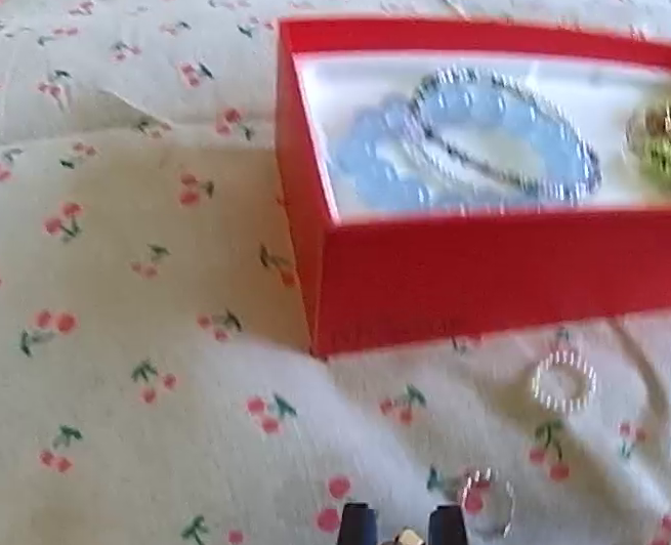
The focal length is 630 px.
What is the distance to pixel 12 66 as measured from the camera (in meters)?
0.236

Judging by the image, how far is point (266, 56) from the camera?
0.827 ft

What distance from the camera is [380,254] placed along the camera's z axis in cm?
15.1

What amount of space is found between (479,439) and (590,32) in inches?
6.11

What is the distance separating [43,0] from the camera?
286 millimetres

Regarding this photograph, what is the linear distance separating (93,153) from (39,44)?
0.075 meters

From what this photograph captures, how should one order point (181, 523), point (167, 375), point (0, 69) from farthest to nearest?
point (0, 69) > point (167, 375) > point (181, 523)

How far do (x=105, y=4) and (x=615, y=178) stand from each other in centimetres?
25.1

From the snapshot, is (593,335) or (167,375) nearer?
(167,375)

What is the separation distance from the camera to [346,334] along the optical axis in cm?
17.6

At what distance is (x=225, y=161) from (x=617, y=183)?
134 millimetres

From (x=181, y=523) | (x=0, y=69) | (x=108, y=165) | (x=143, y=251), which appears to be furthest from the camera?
(x=0, y=69)

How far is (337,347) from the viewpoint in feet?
0.592

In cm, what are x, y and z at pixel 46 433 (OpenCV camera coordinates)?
(-8.1, 4.1, 15.7)

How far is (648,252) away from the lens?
0.560 ft

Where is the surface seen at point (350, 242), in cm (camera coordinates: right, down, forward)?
(0.3, -0.7, 14.6)

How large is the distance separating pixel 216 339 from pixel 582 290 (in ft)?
0.357

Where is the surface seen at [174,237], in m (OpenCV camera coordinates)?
(-0.051, -0.012, 0.195)

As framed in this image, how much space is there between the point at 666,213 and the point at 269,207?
12.5 centimetres

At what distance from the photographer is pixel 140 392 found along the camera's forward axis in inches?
6.45

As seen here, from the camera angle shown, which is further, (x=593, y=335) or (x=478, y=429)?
(x=593, y=335)

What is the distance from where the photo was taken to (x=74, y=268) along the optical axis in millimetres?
187
